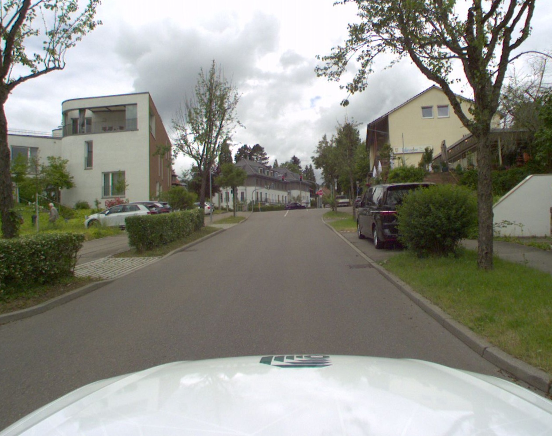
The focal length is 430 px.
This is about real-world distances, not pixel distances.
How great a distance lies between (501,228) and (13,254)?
13.6 m

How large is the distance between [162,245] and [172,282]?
670cm

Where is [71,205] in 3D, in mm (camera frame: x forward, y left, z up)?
(39345, 18483, 1147)

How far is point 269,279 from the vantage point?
831 cm

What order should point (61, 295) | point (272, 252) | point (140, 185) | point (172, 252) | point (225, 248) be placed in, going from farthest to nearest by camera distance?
point (140, 185)
point (225, 248)
point (172, 252)
point (272, 252)
point (61, 295)

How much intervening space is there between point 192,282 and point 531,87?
2121 cm

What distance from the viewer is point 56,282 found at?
817 centimetres

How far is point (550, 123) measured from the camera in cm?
1779

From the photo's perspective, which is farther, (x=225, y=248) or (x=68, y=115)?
(x=68, y=115)

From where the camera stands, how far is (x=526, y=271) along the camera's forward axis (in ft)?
22.9

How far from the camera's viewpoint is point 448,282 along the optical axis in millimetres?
6442

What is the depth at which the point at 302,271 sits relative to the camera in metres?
9.04

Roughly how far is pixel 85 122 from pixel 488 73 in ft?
142

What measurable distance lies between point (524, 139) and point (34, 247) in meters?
29.0

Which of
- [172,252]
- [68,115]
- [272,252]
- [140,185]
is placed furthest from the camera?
[68,115]

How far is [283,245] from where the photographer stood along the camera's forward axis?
14432 millimetres

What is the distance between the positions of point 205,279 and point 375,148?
146 feet

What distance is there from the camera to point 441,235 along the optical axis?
8901 millimetres

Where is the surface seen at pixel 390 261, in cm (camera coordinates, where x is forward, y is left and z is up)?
(919, -247, -91)

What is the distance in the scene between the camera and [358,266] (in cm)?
962

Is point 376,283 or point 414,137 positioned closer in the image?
point 376,283

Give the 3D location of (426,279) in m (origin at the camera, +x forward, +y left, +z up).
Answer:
(6.83, -2.41, -0.97)

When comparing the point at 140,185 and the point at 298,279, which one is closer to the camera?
the point at 298,279
